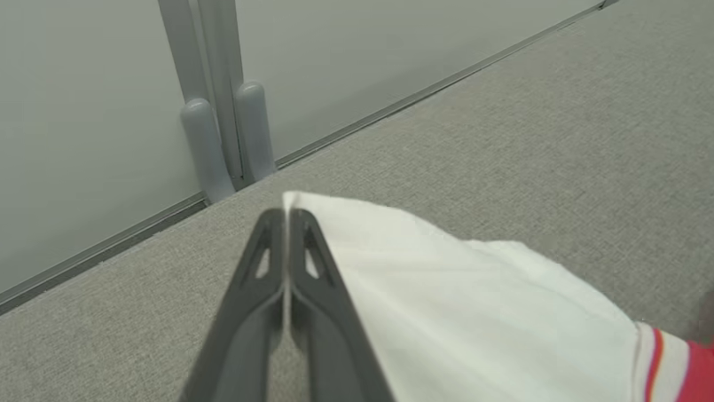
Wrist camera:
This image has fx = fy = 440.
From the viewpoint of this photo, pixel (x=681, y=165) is 31 centimetres away.
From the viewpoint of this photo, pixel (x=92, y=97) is 41 centimetres away.
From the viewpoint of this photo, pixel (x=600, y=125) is 34 centimetres away.
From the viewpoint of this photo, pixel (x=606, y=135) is 33 centimetres away.
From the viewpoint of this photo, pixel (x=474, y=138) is 32 centimetres away.
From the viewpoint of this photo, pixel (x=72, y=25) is 35 centimetres away.
